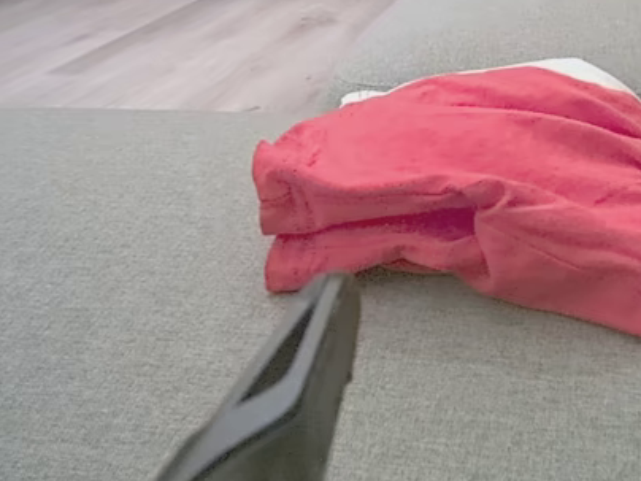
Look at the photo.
Do you think the surface at [433, 432] or the surface at [283, 243] is closer to the camera?
a) the surface at [433, 432]
b) the surface at [283, 243]
Answer:
a) the surface at [433, 432]
Find the depth of the surface at [587, 121].
a) 33.3 cm
b) 60.1 cm
Answer:
a) 33.3 cm
Camera-to-surface at [424, 359] range?
a) 44.5 cm
b) 26.7 cm
Answer:
b) 26.7 cm
